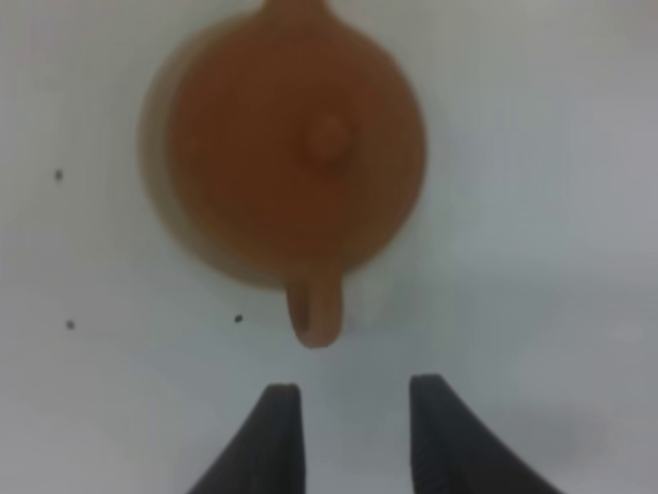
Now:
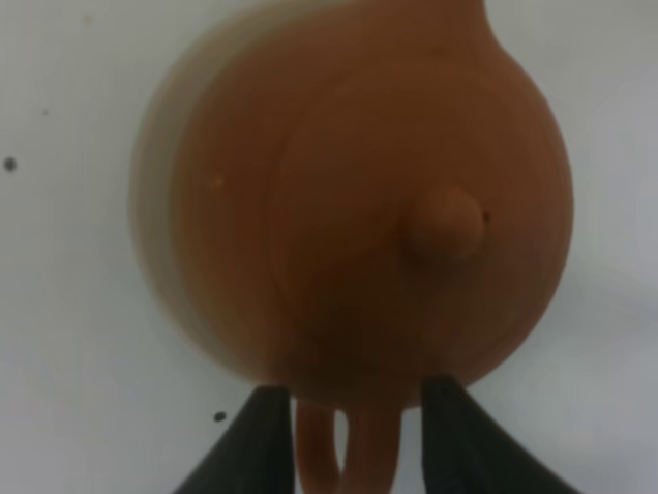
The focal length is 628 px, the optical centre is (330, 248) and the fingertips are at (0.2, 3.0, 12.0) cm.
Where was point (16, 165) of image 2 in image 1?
[61, 175]
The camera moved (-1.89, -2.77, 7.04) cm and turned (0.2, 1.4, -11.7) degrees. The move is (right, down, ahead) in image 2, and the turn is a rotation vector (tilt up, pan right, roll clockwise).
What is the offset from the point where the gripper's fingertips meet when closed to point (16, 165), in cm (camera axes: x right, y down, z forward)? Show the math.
In image 1: (61, 175)
Lens distortion: small
Without the rotation = (61, 175) rotated by (-0.2, -1.4, 11.7) degrees = (63, 121)
Disparity in x = 63 - 16 = 47 px
Pixels from centre = 63 - 330 = -267 px
Depth = (focal length · move right - pixels from centre · move ahead) / disparity = (628 · (-1.89) - (-267) · 7.04) / 47 = (-1186.92 - (-1879.68)) / 47 = 692.76 / 47 = 14.7 cm
Right of the camera = (x - centre x) · depth / focal length = (16 - 330) · 14.7 / 628 = -7.4 cm
Down from the camera = (y - centre y) · depth / focal length = (165 - 248) · 14.7 / 628 = -1.9 cm
Offset = (right, down, depth) - fingertips = (-7.4, -1.9, 14.7) - (0.2, 3.0, 12.0) = (-7.6, -4.9, 2.7) cm
Between the fingers? no
